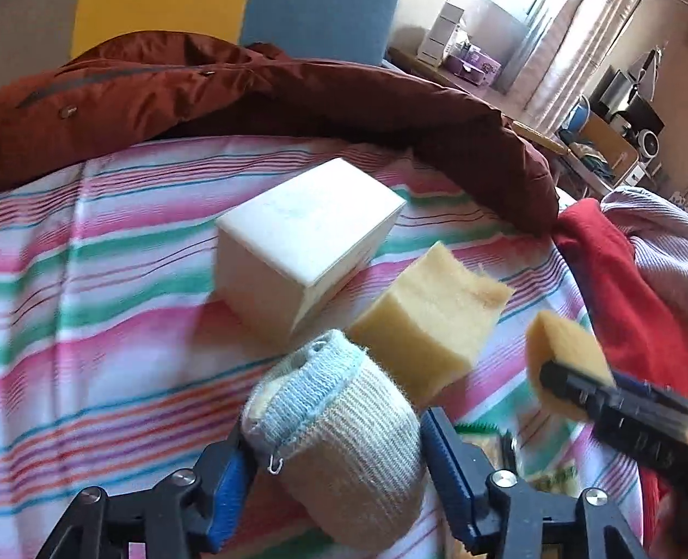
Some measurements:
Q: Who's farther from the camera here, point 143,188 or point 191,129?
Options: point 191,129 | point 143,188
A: point 191,129
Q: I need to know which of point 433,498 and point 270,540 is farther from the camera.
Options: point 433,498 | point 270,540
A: point 433,498
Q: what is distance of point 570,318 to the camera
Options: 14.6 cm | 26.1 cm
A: 26.1 cm
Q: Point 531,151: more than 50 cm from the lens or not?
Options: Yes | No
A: No
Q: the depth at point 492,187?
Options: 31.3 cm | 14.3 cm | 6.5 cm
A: 31.3 cm
